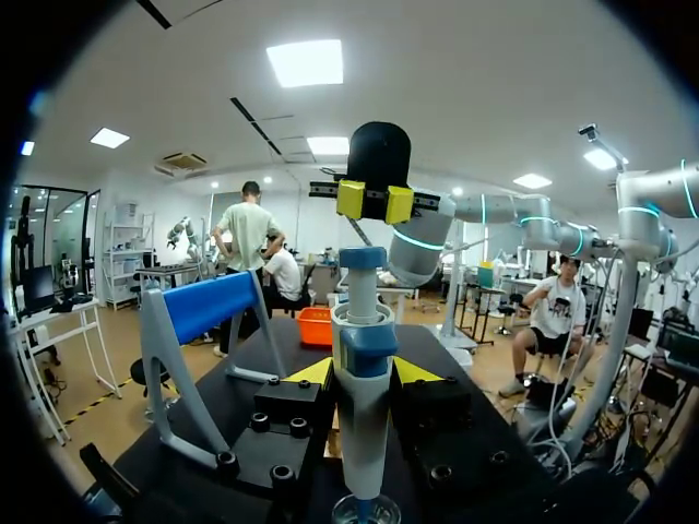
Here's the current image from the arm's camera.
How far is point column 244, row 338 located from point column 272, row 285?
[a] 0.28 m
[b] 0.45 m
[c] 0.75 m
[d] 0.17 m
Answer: c
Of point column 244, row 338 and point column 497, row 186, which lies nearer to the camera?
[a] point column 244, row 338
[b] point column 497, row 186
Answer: a
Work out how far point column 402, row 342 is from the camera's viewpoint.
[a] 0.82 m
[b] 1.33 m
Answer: a
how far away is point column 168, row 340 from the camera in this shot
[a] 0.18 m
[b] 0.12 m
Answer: a
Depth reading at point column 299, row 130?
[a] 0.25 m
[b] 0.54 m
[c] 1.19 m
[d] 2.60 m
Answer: d
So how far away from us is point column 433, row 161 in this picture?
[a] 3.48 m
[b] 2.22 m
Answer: a
